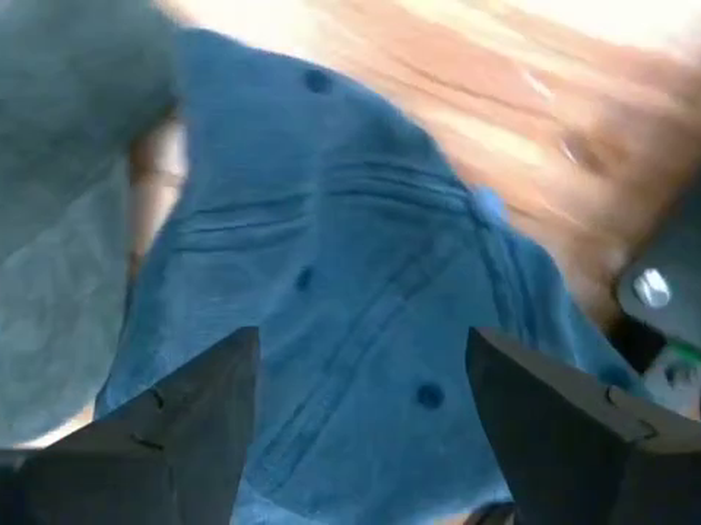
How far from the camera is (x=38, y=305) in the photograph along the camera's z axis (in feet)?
0.68

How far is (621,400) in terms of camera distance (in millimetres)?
71

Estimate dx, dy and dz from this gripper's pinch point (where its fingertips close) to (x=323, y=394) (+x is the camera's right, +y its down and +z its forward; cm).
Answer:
(-1.5, 3.3, 7.3)

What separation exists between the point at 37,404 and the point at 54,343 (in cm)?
3.9

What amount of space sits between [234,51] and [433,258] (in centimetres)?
10.5

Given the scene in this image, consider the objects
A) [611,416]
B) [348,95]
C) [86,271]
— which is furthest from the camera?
[86,271]

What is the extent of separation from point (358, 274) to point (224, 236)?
0.175ft

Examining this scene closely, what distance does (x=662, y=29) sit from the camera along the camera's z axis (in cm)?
16.3

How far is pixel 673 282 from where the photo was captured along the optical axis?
17.4cm

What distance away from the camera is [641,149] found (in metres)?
0.17

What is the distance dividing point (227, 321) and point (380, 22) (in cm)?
12.4

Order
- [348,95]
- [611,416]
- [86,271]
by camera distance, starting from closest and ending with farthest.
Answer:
[611,416] → [348,95] → [86,271]

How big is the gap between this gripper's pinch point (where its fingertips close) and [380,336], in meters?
0.07

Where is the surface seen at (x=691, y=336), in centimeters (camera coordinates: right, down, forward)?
(12.2, 2.6, 17.4)

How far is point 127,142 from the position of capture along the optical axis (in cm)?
18.2

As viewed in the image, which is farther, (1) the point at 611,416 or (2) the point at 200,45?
(2) the point at 200,45

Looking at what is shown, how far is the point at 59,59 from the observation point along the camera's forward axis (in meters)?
0.17

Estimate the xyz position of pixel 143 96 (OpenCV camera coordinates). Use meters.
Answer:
(-0.079, -0.064, 0.176)

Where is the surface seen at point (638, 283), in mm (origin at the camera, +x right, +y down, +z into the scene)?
(106, 8, 179)

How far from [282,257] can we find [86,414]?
0.14 m

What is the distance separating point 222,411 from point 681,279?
0.560 ft

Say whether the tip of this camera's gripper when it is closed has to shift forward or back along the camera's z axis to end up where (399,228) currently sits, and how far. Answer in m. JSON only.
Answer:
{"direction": "forward", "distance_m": 0.067}

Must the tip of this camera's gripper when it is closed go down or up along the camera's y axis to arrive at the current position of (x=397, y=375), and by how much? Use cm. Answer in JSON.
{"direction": "down", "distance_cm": 2.5}

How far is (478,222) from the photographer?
17.2 centimetres

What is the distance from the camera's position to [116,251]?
0.20m

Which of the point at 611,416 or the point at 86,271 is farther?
the point at 86,271

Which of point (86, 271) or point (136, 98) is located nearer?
point (136, 98)
